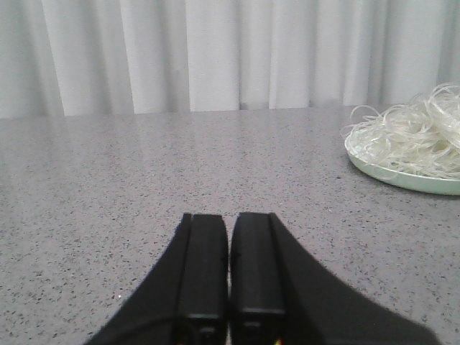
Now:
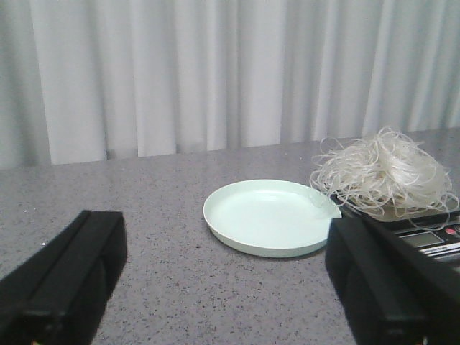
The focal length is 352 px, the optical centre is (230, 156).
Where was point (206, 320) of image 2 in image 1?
[354, 237]
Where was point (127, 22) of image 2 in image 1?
out of view
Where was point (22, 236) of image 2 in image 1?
[166, 156]
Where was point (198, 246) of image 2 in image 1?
[338, 177]
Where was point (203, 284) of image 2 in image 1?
[348, 208]
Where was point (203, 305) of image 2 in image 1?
[349, 224]
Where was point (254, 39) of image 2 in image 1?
out of view
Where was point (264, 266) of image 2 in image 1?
[424, 200]
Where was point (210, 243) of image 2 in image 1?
[352, 176]
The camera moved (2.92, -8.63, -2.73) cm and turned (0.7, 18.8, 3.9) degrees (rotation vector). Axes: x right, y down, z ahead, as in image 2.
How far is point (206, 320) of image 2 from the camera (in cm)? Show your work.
In image 1: (354, 237)
Lens distortion: small
With the camera's turn undone = (354, 237) rotated by (-0.7, -18.8, -3.9) degrees = (239, 232)
Parallax in y = 232 - 320 = -88 px
Pixels from centre = 232 - 156 = 76 px
Depth = (focal length · move down - pixels from centre · move ahead) / parallax = (352 · (-8.63) - 76 · (-2.73)) / (-88) = (-3037.76 - (-207.48)) / (-88) = -2830.28 / (-88) = 32.2 cm
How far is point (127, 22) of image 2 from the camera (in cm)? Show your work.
In image 1: out of view, so can't triangulate
Depth by eye ≈ 65.5 cm
